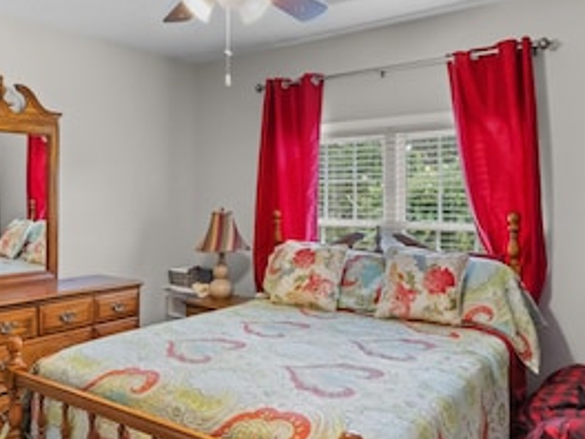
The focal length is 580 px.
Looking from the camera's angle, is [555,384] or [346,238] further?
[346,238]

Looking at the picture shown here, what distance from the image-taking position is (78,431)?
219cm

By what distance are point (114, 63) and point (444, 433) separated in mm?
3329

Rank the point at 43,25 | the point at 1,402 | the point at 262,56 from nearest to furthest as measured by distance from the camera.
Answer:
the point at 1,402, the point at 43,25, the point at 262,56

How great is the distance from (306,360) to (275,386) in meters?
0.37

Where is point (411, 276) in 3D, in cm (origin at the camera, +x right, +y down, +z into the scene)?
(61, 30, 326)

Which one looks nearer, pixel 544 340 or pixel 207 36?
pixel 544 340

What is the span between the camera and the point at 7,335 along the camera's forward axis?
9.72 feet

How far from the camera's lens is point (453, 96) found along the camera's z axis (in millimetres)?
3584

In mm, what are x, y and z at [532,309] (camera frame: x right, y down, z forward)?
(1248, 473, 3294)

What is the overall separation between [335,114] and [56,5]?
6.42 ft

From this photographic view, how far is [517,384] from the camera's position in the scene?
3285 mm

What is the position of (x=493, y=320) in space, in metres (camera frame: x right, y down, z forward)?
(0.98, 0.50, 3.09)

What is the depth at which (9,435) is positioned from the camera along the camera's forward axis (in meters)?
2.35

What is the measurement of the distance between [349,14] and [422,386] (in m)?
2.36

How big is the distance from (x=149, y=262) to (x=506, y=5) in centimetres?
301

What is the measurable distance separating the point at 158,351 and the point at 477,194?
2.10 m

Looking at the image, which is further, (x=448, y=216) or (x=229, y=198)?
(x=229, y=198)

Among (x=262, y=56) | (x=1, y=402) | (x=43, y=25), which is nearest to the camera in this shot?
(x=1, y=402)

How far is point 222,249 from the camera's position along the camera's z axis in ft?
13.4

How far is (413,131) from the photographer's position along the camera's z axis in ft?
12.7

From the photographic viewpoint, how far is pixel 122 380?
2138 millimetres

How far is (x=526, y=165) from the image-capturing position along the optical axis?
11.0 feet
